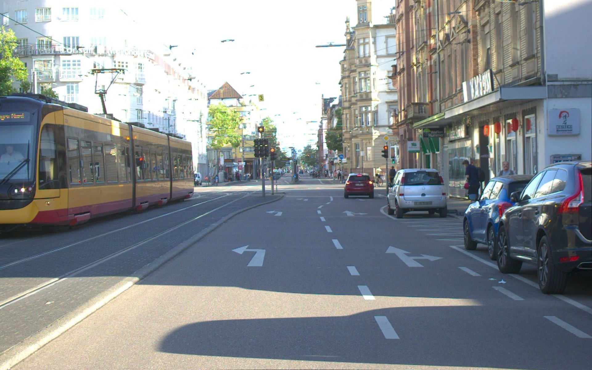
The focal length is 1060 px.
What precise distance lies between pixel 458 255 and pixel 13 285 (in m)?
9.05

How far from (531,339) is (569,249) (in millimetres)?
2424

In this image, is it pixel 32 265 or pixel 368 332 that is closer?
pixel 368 332

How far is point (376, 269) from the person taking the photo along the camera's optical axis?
17637 millimetres

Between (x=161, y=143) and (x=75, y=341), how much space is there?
33.5 meters

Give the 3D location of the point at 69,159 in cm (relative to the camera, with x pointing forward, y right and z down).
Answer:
(2663, -565, -55)

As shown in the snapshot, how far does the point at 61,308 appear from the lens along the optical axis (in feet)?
41.0

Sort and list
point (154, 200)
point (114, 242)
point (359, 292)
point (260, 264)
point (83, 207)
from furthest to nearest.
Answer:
1. point (154, 200)
2. point (83, 207)
3. point (114, 242)
4. point (260, 264)
5. point (359, 292)

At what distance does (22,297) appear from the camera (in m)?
13.8

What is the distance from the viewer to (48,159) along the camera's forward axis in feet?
88.2

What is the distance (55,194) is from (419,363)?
17949 mm

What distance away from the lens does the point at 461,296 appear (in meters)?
14.0

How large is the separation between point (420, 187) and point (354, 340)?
24.5 meters

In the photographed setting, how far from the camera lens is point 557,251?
1309 centimetres

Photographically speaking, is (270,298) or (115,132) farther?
(115,132)

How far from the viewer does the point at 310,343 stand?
10109 millimetres

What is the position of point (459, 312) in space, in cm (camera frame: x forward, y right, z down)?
(1236, 193, 152)

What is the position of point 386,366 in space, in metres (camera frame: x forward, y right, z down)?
(9.01, 0.79, 1.57)

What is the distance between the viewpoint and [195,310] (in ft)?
41.3

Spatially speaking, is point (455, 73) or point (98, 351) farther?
point (455, 73)

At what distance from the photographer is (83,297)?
1361 cm

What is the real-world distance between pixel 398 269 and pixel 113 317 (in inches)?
269

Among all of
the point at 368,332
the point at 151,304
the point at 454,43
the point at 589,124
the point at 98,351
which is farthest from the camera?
the point at 454,43
